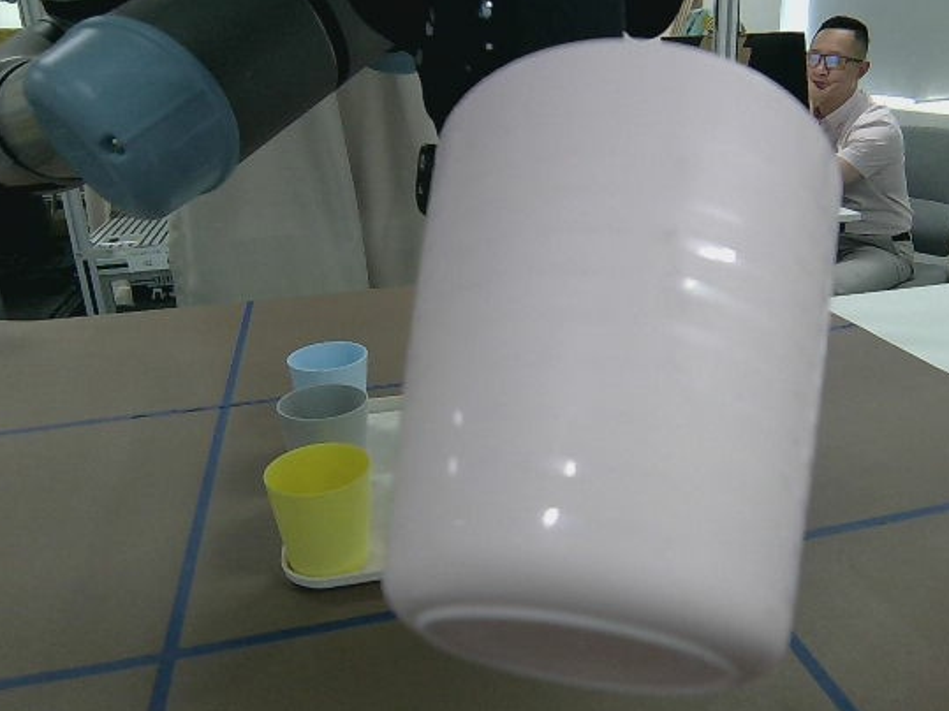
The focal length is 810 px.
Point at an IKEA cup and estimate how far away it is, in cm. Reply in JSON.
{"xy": [330, 505], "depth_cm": 57.1}
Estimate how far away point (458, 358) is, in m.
0.14
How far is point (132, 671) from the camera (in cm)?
52.6
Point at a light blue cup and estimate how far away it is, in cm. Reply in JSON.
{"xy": [337, 361], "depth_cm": 82.8}
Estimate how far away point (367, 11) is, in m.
0.27
